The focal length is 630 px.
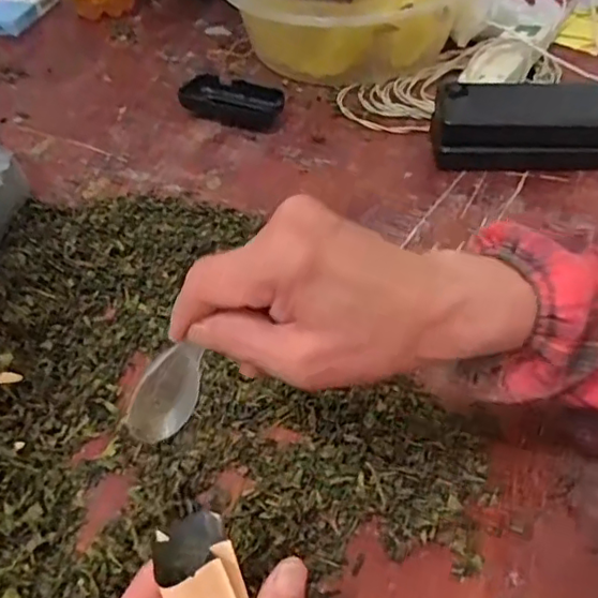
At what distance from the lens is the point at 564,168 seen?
1.887ft

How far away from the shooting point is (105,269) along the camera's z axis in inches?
19.51

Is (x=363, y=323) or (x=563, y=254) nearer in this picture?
(x=363, y=323)

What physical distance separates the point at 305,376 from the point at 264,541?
135mm

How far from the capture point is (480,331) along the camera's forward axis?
27.9 cm

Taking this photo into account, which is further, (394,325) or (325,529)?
(325,529)

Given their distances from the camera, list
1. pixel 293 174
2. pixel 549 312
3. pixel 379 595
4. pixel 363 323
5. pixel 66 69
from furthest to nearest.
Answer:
pixel 66 69, pixel 293 174, pixel 379 595, pixel 549 312, pixel 363 323

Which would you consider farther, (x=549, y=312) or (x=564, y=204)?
(x=564, y=204)

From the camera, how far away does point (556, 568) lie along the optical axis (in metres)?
0.345

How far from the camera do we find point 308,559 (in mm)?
348

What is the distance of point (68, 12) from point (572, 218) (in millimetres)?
707

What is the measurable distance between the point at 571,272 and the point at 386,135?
1.233 feet

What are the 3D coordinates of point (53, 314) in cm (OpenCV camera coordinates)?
(-17.7, 1.1, 45.2)

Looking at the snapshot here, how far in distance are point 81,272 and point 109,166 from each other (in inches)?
6.55

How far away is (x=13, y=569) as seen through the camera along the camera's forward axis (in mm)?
336

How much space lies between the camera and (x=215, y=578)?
25.3 centimetres

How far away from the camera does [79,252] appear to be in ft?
1.606

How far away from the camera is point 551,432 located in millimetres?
396

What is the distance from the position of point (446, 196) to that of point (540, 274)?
280mm

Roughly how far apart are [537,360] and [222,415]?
0.205 m

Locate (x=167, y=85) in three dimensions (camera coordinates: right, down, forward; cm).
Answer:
(-14.9, -24.2, 71.0)

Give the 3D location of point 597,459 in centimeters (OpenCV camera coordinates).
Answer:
(18.2, 9.8, 38.2)

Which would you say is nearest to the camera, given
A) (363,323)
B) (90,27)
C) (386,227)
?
(363,323)
